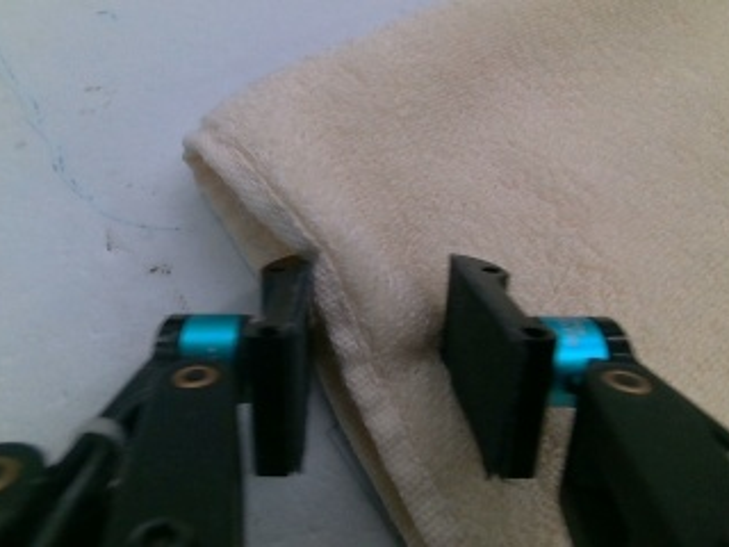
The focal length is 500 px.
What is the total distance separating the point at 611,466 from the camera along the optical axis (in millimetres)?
63

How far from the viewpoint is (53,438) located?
0.094 metres

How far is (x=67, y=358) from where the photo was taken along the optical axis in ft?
0.333

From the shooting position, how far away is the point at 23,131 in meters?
0.129

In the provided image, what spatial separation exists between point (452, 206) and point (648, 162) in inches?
2.63

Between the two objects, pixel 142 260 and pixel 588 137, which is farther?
pixel 588 137

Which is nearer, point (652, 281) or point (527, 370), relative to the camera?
point (527, 370)

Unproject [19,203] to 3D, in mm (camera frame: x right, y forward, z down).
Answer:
(-87, 118, -17)

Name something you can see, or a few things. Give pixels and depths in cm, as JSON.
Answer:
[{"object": "towel", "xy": [554, 172], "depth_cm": 13.4}]

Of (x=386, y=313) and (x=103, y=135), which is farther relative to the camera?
(x=103, y=135)

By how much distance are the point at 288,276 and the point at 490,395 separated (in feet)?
0.127

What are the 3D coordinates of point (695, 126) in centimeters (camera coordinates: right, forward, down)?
(10.2, 15.9, -4.5)

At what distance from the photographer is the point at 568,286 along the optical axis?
10.9 cm

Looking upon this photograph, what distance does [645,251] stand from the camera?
0.394 ft

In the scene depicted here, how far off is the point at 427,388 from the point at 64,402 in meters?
0.073

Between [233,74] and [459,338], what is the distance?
0.361 ft

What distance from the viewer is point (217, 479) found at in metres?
0.051

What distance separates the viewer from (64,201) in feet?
0.393
